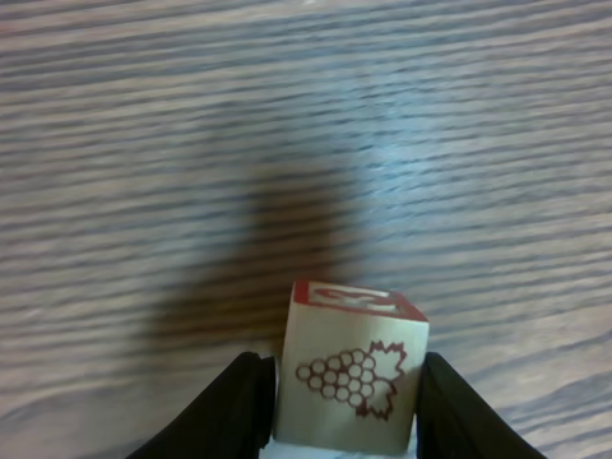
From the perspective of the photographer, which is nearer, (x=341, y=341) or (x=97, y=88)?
(x=341, y=341)

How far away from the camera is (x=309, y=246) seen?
113mm

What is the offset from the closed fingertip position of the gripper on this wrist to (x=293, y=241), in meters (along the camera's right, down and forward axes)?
(-0.008, -0.031, 0.018)

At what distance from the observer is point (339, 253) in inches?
4.47

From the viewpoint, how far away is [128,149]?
0.369 feet

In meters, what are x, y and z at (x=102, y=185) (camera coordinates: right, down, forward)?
(-0.054, -0.012, 0.113)

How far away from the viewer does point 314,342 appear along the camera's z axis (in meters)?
0.083

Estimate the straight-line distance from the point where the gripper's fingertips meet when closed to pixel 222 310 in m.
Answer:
0.036

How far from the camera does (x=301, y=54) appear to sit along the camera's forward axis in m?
0.111

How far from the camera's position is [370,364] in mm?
82

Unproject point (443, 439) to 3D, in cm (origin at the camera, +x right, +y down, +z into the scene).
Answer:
(2.4, 3.6, 7.0)

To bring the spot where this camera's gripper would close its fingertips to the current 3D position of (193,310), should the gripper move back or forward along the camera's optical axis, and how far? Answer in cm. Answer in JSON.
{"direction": "forward", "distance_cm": 2.0}

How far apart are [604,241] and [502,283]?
3.2cm

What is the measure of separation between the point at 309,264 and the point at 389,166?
3.5 centimetres

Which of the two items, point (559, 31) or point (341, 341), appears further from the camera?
point (559, 31)

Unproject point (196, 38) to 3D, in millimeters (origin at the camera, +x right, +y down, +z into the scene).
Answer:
(-28, -50, 111)

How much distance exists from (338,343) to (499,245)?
6.0cm

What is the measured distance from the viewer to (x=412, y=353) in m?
0.082

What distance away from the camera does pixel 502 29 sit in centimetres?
11.0

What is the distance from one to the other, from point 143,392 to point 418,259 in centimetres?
8.5

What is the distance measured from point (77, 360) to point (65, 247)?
31 mm

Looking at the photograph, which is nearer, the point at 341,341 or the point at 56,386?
the point at 341,341

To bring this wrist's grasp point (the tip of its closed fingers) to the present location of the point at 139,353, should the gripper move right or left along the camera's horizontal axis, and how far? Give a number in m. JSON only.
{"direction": "left", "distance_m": 0.050}

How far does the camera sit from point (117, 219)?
4.47 inches

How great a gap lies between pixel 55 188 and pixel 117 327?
0.133 feet
